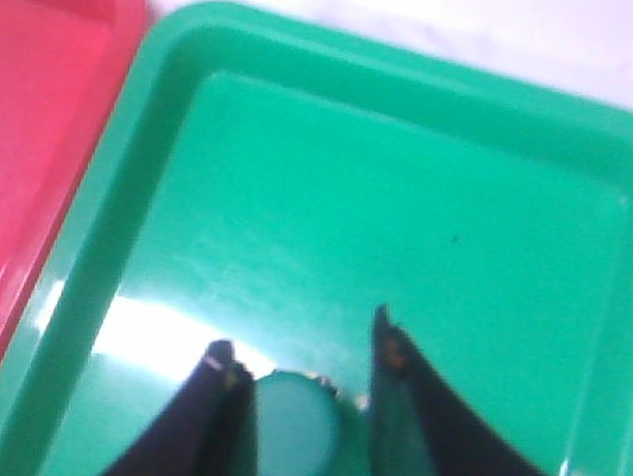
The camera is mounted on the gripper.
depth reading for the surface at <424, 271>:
318 mm
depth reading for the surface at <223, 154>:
335 mm
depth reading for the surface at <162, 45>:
318 mm
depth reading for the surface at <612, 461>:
278 mm
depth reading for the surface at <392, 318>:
314 mm
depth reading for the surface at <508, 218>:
322 mm
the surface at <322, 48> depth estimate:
313 mm
